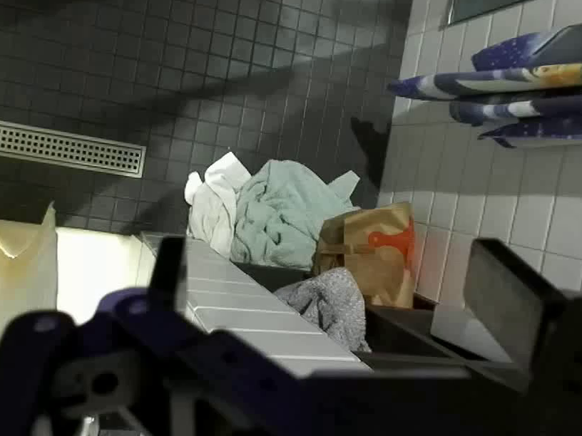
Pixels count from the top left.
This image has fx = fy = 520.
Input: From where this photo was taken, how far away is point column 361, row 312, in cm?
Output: 89.0
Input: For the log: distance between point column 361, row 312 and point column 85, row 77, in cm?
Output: 75.1
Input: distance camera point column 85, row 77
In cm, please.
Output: 108.6
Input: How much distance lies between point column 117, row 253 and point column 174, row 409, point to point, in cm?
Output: 109.1
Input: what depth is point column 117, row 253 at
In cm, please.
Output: 112.4
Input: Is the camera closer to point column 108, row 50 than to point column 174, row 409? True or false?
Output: false
